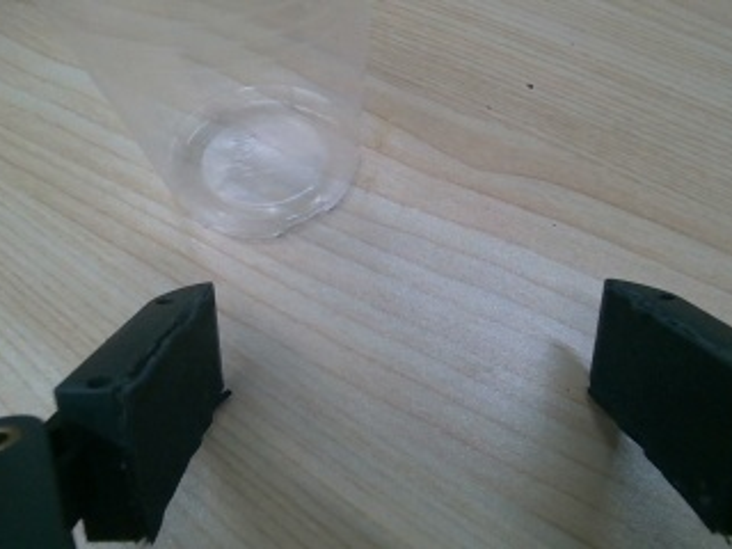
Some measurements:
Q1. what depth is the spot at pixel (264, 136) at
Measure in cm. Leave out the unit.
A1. 13.3

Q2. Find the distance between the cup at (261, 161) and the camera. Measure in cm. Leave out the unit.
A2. 12.9

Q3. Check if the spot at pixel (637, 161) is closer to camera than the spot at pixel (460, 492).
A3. no

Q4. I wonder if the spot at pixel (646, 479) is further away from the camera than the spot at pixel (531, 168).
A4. no

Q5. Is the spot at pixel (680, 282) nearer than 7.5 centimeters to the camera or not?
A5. no

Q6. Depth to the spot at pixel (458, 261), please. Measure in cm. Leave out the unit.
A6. 11.7

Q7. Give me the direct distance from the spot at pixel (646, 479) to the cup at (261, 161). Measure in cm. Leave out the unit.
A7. 11.1

